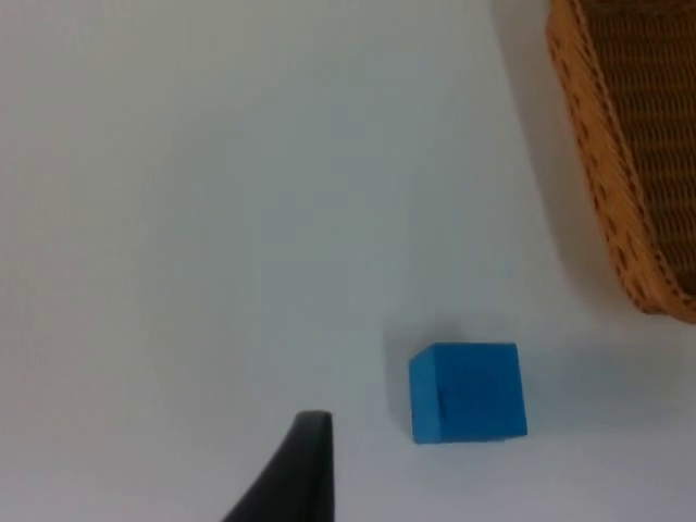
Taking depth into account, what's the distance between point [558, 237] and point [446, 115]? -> 11.5 centimeters
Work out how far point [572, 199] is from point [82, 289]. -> 32.6 centimeters
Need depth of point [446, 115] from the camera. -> 47.3 centimeters
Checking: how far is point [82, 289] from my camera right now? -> 38.2 centimeters
